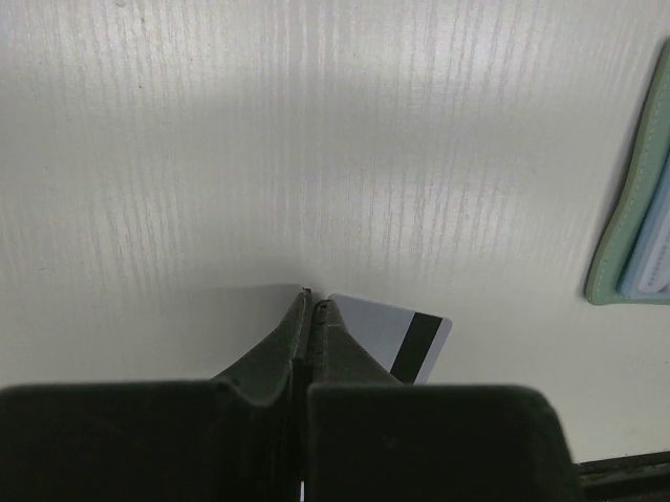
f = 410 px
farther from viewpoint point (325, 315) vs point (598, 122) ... point (598, 122)
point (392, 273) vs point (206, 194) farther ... point (392, 273)
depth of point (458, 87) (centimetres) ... 13.4
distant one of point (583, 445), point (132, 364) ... point (583, 445)
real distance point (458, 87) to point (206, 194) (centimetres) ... 8.9
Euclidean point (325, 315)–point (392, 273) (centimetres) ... 4.2
